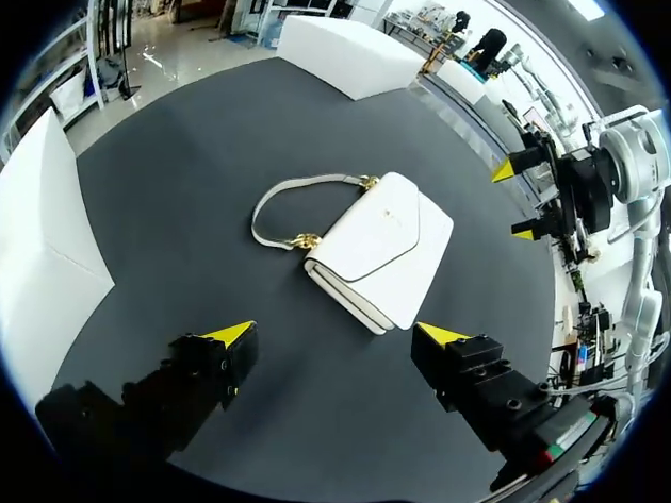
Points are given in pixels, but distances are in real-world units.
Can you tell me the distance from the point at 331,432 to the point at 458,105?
140.2cm

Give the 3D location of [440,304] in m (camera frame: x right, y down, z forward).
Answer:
(0.172, 0.088, 0.335)

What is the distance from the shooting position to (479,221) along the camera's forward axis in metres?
0.47

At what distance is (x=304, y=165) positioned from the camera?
0.34 metres

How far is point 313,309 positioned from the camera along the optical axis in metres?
0.27

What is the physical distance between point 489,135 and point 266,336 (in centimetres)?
137.8

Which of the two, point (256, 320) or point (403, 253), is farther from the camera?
point (403, 253)

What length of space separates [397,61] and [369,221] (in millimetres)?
483

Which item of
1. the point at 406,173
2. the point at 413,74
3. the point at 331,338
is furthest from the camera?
the point at 413,74

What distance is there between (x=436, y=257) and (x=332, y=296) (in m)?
0.15

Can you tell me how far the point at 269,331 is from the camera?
23.7 centimetres

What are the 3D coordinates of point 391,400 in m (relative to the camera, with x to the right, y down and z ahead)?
(0.076, 0.203, 0.251)

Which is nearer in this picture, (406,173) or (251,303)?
(251,303)

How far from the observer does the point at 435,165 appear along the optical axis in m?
0.48

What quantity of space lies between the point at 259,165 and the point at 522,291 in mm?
696

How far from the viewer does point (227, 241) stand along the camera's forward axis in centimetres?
25.6

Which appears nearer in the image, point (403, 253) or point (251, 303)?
point (251, 303)

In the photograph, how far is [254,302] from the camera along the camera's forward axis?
243 mm

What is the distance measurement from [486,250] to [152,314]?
62.1 cm

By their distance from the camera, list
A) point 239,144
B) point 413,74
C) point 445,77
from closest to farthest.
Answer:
point 239,144 → point 413,74 → point 445,77

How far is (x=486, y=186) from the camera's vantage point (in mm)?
571

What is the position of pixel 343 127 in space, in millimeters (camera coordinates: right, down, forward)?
(17, -256, 413)

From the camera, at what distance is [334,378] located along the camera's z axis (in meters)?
0.24
